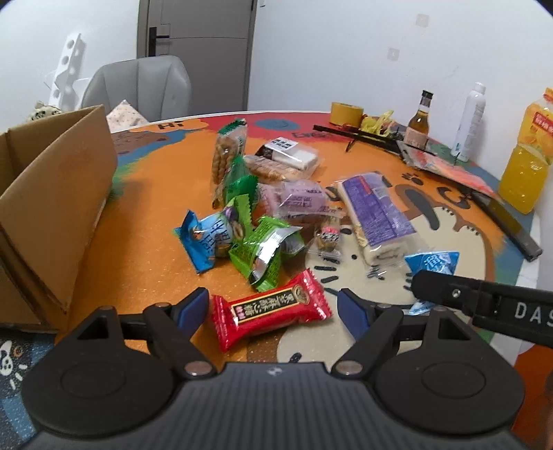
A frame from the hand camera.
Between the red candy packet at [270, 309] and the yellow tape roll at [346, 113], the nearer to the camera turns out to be the red candy packet.
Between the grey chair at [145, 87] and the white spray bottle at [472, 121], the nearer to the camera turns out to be the white spray bottle.
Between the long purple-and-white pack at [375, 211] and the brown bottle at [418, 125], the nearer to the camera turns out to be the long purple-and-white pack.
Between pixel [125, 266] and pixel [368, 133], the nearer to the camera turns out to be pixel [125, 266].
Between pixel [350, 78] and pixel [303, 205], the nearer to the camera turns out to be pixel [303, 205].
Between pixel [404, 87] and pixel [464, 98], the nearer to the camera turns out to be pixel [464, 98].
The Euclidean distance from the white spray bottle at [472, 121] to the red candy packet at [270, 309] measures 27.7 inches.
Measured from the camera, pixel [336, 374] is 2.3 inches away.
